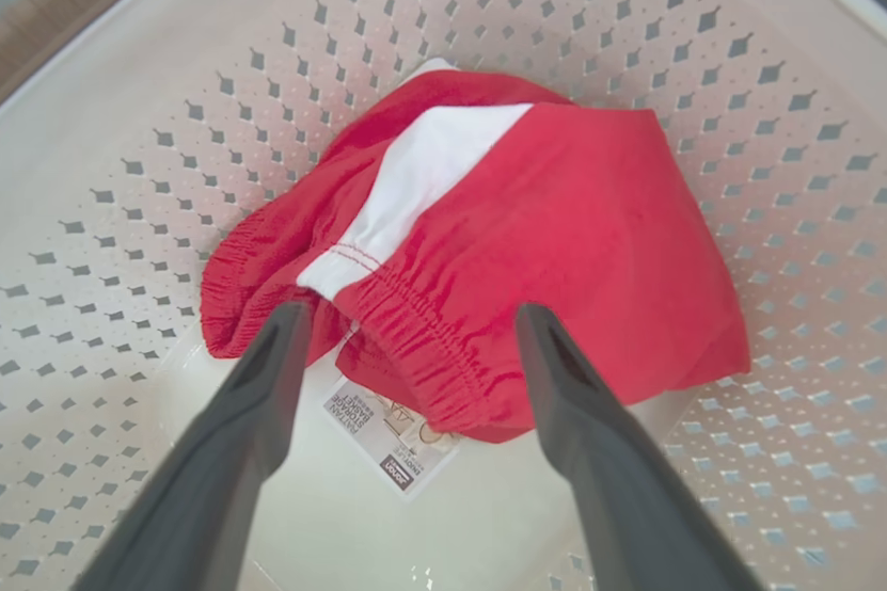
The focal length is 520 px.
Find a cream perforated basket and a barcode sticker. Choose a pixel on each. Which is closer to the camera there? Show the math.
Cream perforated basket: pixel (61, 141), depth ≈ 13.3 cm
Barcode sticker: pixel (393, 435), depth ≈ 23.8 cm
Depths: 13.3 < 23.8
Answer: cream perforated basket
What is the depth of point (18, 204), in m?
0.135
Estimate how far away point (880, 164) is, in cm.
14.7
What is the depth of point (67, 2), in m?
0.112
